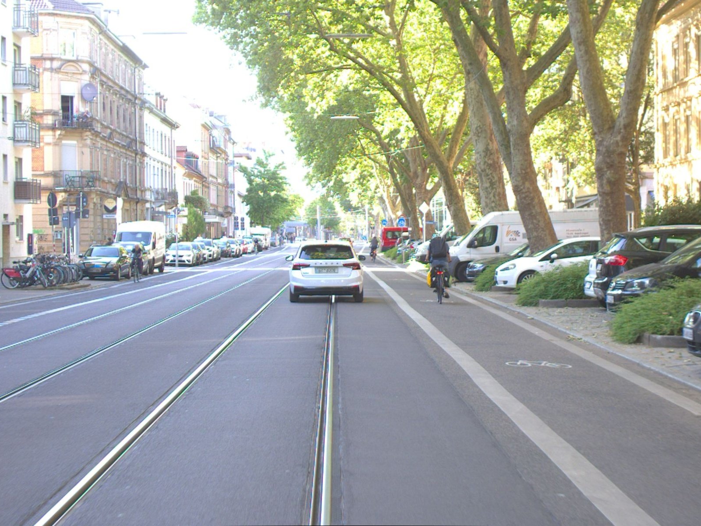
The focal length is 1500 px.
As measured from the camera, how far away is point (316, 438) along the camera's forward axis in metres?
11.1

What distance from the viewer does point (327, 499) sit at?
28.5 ft

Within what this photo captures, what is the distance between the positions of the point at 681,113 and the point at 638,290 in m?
52.7

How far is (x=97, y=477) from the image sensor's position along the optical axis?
939cm

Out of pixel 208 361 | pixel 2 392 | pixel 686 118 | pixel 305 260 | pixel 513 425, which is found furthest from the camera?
pixel 686 118

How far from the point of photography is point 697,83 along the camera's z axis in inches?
2861

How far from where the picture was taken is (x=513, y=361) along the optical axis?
1838 centimetres

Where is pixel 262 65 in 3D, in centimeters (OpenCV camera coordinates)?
(-377, -840, 6420)

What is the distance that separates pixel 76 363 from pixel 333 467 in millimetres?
8345

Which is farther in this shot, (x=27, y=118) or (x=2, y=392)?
(x=27, y=118)

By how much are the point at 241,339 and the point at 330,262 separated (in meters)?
12.2

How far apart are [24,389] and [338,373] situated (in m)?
3.66

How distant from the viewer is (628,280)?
25182 millimetres

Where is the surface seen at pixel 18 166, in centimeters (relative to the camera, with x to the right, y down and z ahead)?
(-1547, -448, 6983)

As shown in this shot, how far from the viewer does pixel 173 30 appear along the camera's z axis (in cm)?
5103

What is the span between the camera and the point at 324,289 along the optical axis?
33775 millimetres

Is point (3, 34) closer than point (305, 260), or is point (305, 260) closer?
point (305, 260)

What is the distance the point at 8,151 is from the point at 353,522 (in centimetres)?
6236

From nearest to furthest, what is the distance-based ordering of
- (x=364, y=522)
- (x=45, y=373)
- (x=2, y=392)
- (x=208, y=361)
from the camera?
(x=364, y=522), (x=2, y=392), (x=45, y=373), (x=208, y=361)

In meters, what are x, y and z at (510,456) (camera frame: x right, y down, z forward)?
(1.11, 1.33, 10.39)

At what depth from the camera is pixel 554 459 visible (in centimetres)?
1032

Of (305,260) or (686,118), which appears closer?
(305,260)

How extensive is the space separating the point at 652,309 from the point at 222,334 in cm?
641
